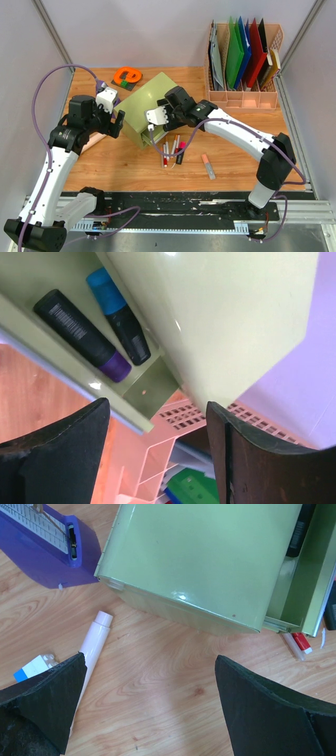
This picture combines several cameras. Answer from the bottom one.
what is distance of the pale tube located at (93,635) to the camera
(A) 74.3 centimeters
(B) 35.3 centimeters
B
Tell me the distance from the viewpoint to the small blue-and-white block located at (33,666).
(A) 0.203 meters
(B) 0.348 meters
B
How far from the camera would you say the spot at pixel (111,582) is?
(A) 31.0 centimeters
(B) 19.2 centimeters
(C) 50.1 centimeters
B
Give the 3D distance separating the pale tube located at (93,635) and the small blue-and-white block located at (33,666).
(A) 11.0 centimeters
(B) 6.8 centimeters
A
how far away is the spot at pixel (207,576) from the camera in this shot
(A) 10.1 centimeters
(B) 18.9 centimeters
B
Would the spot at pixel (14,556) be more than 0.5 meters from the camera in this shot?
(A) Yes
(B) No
B
